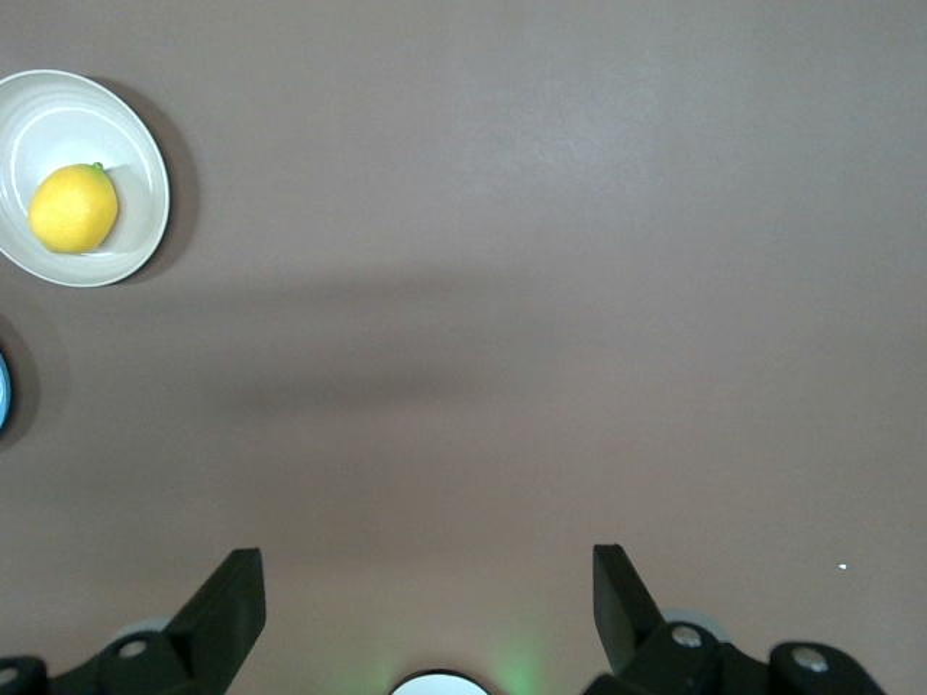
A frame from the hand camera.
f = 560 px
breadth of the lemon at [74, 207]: 8.3 cm.
